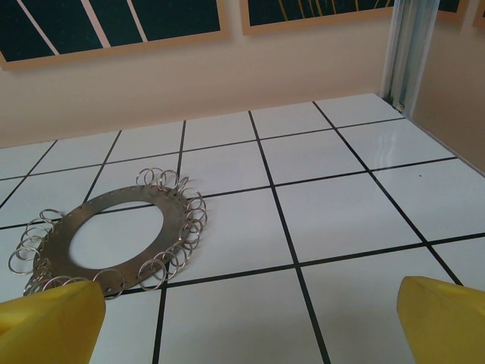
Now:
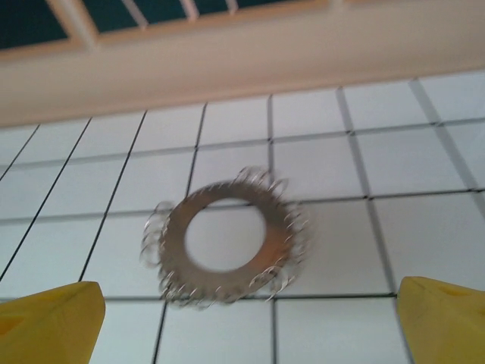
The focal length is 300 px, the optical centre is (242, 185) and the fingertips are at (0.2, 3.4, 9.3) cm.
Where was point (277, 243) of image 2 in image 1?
[172, 234]
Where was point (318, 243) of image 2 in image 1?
[217, 230]
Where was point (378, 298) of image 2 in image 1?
[280, 270]
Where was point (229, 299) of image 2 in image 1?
[110, 293]
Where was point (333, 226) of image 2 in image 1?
[234, 213]
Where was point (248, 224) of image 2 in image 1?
[145, 222]
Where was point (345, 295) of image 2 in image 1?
[243, 273]
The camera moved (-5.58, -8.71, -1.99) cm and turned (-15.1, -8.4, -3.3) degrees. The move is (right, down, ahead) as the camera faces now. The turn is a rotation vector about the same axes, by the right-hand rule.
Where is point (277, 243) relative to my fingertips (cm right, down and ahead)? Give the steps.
Match in image 1: (172, 234)
Lens distortion: small
With the camera's turn undone = (172, 234) rotated by (15.1, 8.4, 3.3) degrees = (217, 151)
Parallax in y = 151 − 243 = -92 px
Pixels from centre = 151 − 185 = -34 px
Depth = (focal length × move down − pixels from centre × move ahead) ÷ parallax = (300 × (-8.71) − (-34) × (-1.99)) ÷ (-92) = (-2613 − 67.66) ÷ (-92) = -2680.66 ÷ (-92) = 29.1 cm
Right of the camera = (x − centre x) × depth ÷ focal length = (277 − 242) × 29.1 ÷ 300 = 3.4 cm
Down from the camera = (y − centre y) × depth ÷ focal length = (243 − 185) × 29.1 ÷ 300 = 5.6 cm
From the fingertips = (right, down, depth) − fingertips = (3.4, 5.6, 29.1) − (0.2, 3.4, 9.3) = (3.2, 2.2, 19.8) cm
Between the fingers? no
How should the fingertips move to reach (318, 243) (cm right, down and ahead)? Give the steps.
Match in image 1: (217, 230)
Lens distortion: small
With the camera's turn undone = (217, 230) rotated by (15.1, 8.4, 3.3) degrees = (261, 150)
Parallax in y = 150 − 243 = -93 px
Pixels from centre = 150 − 185 = -35 px
Depth = (focal length × move down − pixels from centre × move ahead) ÷ parallax = (300 × (-8.71) − (-35) × (-1.99)) ÷ (-93) = (-2613 − 69.65) ÷ (-93) = -2682.65 ÷ (-93) = 28.8 cm
Right of the camera = (x − centre x) × depth ÷ focal length = (318 − 242) × 28.8 ÷ 300 = 7.3 cm
Down from the camera = (y − centre y) × depth ÷ focal length = (243 − 185) × 28.8 ÷ 300 = 5.6 cm
From the fingertips = (right, down, depth) − fingertips = (7.3, 5.6, 28.8) − (0.2, 3.4, 9.3) = (7.1, 2.2, 19.5) cm
Between the fingers? no
